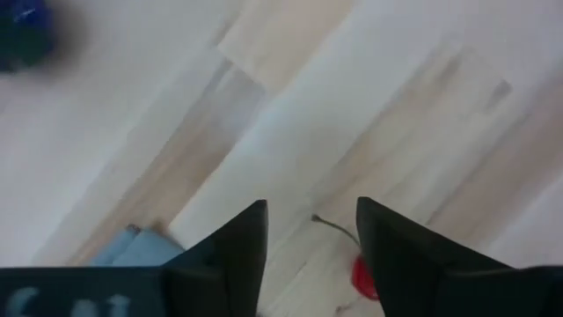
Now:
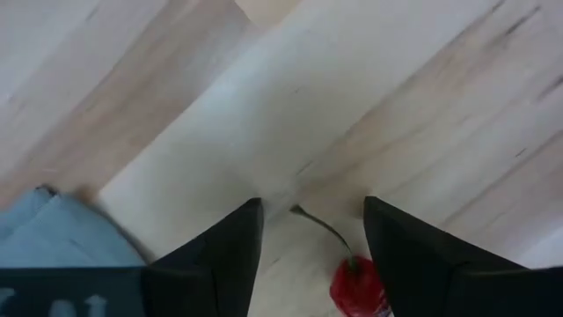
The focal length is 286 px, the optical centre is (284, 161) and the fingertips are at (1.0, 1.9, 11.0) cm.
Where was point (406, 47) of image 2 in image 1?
[377, 89]
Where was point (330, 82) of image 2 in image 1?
[326, 121]
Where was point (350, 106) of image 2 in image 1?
[343, 136]
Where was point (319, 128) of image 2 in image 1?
[323, 155]
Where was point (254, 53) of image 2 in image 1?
[271, 109]
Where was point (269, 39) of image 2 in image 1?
[280, 98]
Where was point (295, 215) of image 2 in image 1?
[315, 223]
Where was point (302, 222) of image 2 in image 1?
[321, 228]
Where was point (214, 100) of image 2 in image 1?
[246, 145]
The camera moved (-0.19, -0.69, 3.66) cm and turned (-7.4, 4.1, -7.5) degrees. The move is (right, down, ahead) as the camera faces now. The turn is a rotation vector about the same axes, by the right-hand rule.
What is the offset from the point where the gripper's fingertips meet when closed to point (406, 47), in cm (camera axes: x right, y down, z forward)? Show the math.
Match in image 1: (377, 89)
Lens distortion: small
Corrected for the turn = (377, 89) rotated by (7.4, -4.1, 7.5) degrees = (369, 62)
Disparity in x = 369 - 406 = -37 px
Pixels from centre = 369 - 284 = 85 px
Depth = (focal length · move right - pixels from centre · move ahead) / disparity = (286 · (-0.19) - 85 · 3.66) / (-37) = (-54.34 - 311.1) / (-37) = -365.44 / (-37) = 9.9 cm
Right of the camera = (x - centre x) · depth / focal length = (406 - 284) · 9.9 / 286 = 4.2 cm
Down from the camera = (y - centre y) · depth / focal length = (47 - 161) · 9.9 / 286 = -3.9 cm
From the fingertips = (right, down, depth) - fingertips = (4.2, -3.9, 9.9) - (1.0, 1.9, 11.0) = (3.2, -5.8, -1.1) cm
Is that point where the fingertips would close? no
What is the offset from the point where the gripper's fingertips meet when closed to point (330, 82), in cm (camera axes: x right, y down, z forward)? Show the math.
Match in image 1: (326, 121)
Lens distortion: small
Corrected for the turn = (326, 121) rotated by (7.4, -4.1, 7.5) degrees = (313, 88)
Disparity in x = 313 - 330 = -17 px
Pixels from centre = 313 - 284 = 29 px
Depth = (focal length · move right - pixels from centre · move ahead) / disparity = (286 · (-0.19) - 29 · 3.66) / (-17) = (-54.34 - 106.14) / (-17) = -160.48 / (-17) = 9.4 cm
Right of the camera = (x - centre x) · depth / focal length = (330 - 284) · 9.4 / 286 = 1.5 cm
Down from the camera = (y - centre y) · depth / focal length = (82 - 161) · 9.4 / 286 = -2.6 cm
From the fingertips = (right, down, depth) - fingertips = (1.5, -2.6, 9.4) - (1.0, 1.9, 11.0) = (0.5, -4.5, -1.6) cm
Is that point where the fingertips would close? no
